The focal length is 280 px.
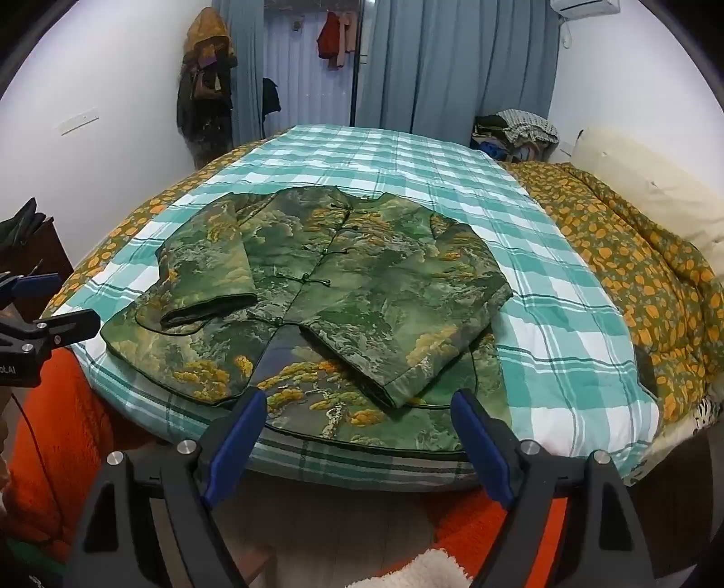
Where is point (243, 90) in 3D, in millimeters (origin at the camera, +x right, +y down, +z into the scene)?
(-1141, -2232, 1980)

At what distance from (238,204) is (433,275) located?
0.465 metres

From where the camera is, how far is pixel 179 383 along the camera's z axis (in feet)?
0.830

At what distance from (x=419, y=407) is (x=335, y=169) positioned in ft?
2.824

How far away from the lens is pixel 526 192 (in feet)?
3.066

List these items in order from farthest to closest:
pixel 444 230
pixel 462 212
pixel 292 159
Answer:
pixel 292 159 → pixel 462 212 → pixel 444 230

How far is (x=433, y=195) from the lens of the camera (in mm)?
788

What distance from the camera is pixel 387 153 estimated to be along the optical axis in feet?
3.627

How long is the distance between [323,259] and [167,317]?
0.863 feet

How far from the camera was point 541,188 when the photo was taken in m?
0.961

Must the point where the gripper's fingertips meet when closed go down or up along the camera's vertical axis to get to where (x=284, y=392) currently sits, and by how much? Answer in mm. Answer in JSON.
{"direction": "down", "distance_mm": 44}

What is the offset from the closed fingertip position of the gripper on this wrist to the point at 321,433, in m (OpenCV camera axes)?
(-0.033, 0.077, 0.108)

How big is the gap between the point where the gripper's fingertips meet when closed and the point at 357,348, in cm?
15.5

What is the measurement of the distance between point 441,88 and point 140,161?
2496 mm

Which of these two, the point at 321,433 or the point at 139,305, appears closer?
the point at 321,433

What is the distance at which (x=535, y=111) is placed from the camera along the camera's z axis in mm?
1610

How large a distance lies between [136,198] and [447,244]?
2366 millimetres

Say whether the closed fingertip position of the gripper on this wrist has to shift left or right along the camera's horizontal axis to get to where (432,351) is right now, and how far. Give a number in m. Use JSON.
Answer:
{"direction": "right", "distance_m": 0.080}

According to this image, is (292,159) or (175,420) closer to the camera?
(175,420)

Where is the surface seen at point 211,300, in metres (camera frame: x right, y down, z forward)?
(-0.186, -0.013, 0.322)

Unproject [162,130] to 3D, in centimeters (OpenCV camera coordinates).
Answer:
(-167.4, -156.1, 156.7)

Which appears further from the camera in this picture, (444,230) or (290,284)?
(444,230)

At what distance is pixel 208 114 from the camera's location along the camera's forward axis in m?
1.834

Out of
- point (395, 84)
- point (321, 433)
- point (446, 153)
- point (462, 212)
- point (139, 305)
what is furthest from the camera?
point (395, 84)

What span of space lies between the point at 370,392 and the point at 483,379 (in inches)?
5.47

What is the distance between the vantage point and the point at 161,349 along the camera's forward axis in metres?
0.279

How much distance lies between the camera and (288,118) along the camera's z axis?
2841 mm
